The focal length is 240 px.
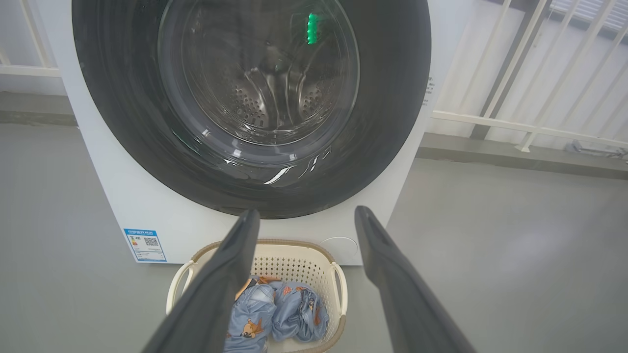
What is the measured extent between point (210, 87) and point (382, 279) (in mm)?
418

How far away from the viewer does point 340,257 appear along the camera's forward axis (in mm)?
617

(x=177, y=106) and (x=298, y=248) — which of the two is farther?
(x=298, y=248)

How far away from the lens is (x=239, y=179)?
43.2 centimetres

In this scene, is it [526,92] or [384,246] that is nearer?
[384,246]

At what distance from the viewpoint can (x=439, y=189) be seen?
1.055 metres

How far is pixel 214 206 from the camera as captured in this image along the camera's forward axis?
17.45 inches

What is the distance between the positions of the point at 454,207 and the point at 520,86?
0.790m

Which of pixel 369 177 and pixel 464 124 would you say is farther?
pixel 464 124

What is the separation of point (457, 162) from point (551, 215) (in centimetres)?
46.4

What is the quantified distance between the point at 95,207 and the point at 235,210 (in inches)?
22.46

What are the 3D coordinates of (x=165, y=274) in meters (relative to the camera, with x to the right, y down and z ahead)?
(-0.347, 0.243, 0.560)

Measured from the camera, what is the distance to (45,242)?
0.580 metres

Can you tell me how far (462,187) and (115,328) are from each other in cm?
125.6

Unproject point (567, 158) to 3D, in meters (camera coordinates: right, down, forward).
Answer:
(1.441, -0.072, 1.326)

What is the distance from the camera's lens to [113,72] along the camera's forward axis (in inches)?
12.78

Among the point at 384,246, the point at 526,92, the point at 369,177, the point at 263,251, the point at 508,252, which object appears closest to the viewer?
the point at 384,246

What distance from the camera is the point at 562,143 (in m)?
1.357

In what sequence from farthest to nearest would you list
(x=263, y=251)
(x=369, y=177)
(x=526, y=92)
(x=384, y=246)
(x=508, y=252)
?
(x=526, y=92) → (x=508, y=252) → (x=263, y=251) → (x=369, y=177) → (x=384, y=246)

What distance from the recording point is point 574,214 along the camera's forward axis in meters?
0.993

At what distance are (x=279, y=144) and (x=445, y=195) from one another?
84.9 cm

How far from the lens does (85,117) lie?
1.217 feet

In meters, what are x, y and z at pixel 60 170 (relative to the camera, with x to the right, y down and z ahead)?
(-0.907, -0.003, 0.832)
